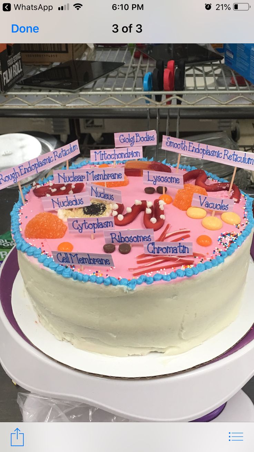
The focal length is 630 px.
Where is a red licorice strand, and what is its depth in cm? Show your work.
Location: (162, 263)
Edge pixels: (128, 269), (193, 260)
Apparent size = sqrt((193 - 128)**2 + (269 - 260)**2) = 66 px
Real size ~ 6.4 cm
Depth = focal length * real size / apparent size = 630 * 6.4 / 66 = 61.1 cm
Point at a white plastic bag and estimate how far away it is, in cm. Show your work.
Location: (60, 410)
Edge pixels: (18, 404), (129, 421)
Apparent size = sqrt((129 - 18)**2 + (421 - 404)**2) = 112 px
Real size ~ 12.6 cm
Depth = focal length * real size / apparent size = 630 * 12.6 / 112 = 70.9 cm
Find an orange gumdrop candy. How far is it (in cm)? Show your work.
Location: (45, 227)
Edge pixels: (25, 228), (66, 226)
Apparent size = sqrt((66 - 25)**2 + (228 - 226)**2) = 41 px
Real size ~ 4.2 cm
Depth = focal length * real size / apparent size = 630 * 4.2 / 41 = 64.5 cm
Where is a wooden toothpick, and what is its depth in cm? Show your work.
Location: (232, 180)
Edge pixels: (228, 194), (236, 166)
Apparent size = sqrt((236 - 228)**2 + (194 - 166)**2) = 29 px
Real size ~ 3.2 cm
Depth = focal length * real size / apparent size = 630 * 3.2 / 29 = 69.5 cm
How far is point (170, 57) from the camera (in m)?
0.803
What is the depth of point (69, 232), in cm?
63.8
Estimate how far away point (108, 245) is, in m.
0.624
